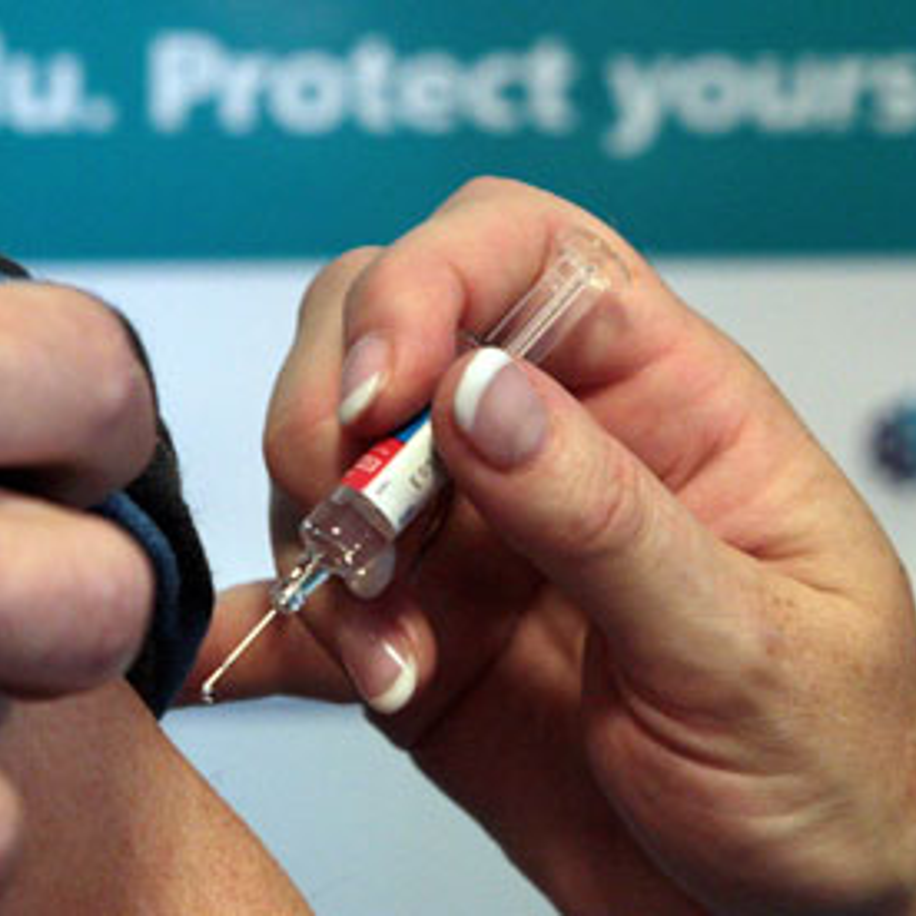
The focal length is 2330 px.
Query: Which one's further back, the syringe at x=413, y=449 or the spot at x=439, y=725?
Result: the spot at x=439, y=725
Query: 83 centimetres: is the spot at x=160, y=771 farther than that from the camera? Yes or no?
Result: no
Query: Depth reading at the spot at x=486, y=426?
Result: 34.7 centimetres
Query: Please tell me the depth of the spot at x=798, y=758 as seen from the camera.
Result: 38.4 centimetres
